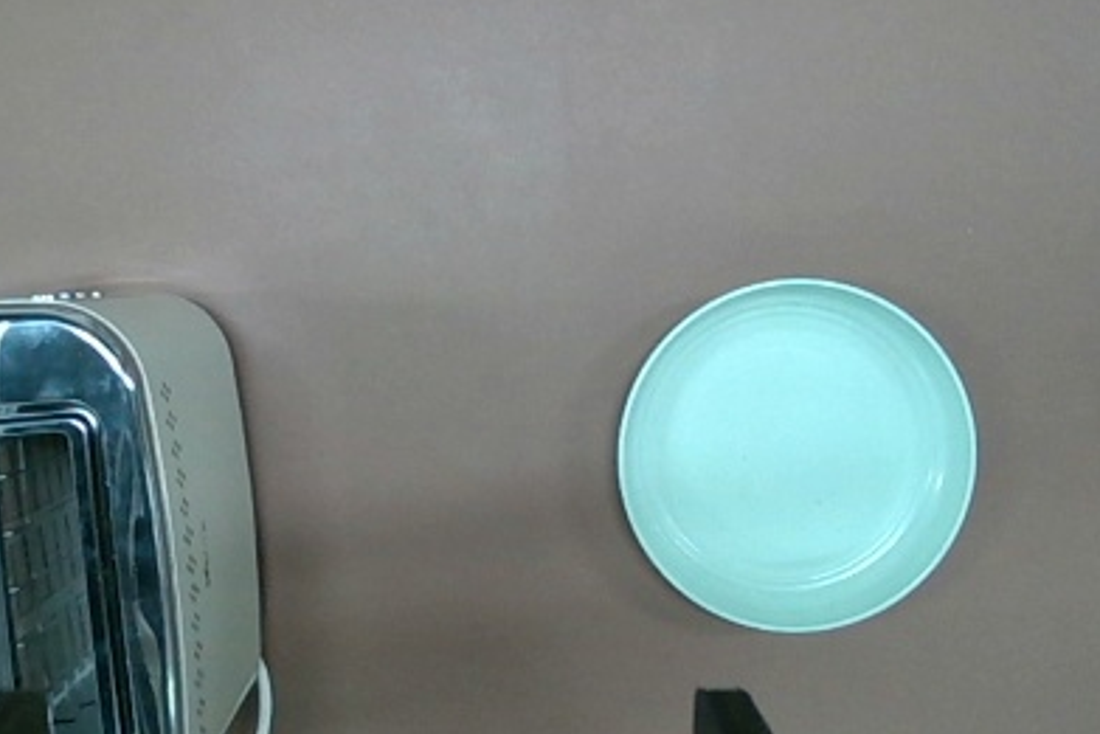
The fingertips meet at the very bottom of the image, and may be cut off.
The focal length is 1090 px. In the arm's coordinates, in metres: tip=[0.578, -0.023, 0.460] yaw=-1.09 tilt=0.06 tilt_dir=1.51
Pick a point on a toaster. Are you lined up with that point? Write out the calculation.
Toaster: at (35, 569)
Where the gripper would land: (469, 358)
Offset right in the picture ~ -0.187 m
Offset up in the picture ~ -0.073 m
Picture right, in the arm's axes = (cos(yaw), sin(yaw)) = (cos(-1.09), sin(-1.09)) = (0.462, -0.887)
Picture up, in the arm's axes = (-sin(yaw), cos(yaw)) = (0.887, 0.462)
Move = offset right * picture right + offset up * picture up = -0.187 * (0.462, -0.887) + (-0.073) * (0.887, 0.462) = (-0.151, 0.132) m
New position = tip + move = (0.578, -0.023) + (-0.151, 0.132) = (0.427, 0.109) m
Distance to move = sqrt((-0.151)**2 + 0.132**2) = 0.201 m
Lined up (within 0.02 m)? 0.201 >= 0.02, so no
